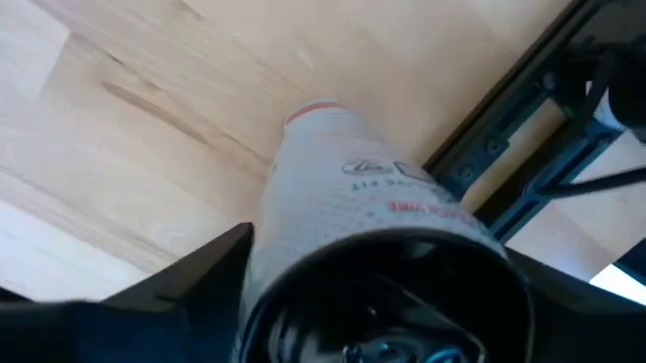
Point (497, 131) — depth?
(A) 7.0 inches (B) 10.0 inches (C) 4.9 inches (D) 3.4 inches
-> (A) 7.0 inches
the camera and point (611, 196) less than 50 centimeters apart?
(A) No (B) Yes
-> (B) Yes
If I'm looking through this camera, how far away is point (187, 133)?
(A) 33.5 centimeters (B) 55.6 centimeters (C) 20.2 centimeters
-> (C) 20.2 centimeters
